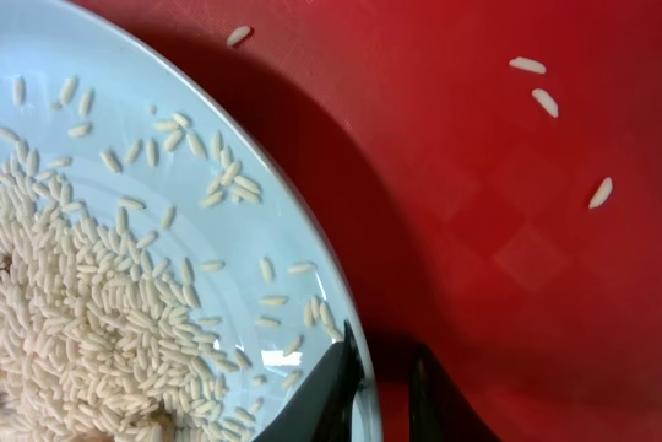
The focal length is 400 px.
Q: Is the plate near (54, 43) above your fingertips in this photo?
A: Yes.
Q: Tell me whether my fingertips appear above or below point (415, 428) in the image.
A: The fingertips appear above point (415, 428) in the image.
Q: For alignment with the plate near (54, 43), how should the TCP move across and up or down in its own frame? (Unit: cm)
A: You'd move 8.1 centimetres left and 6.9 centimetres up.
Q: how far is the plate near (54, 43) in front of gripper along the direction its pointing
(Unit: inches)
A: 1.4 inches from the fingertips.
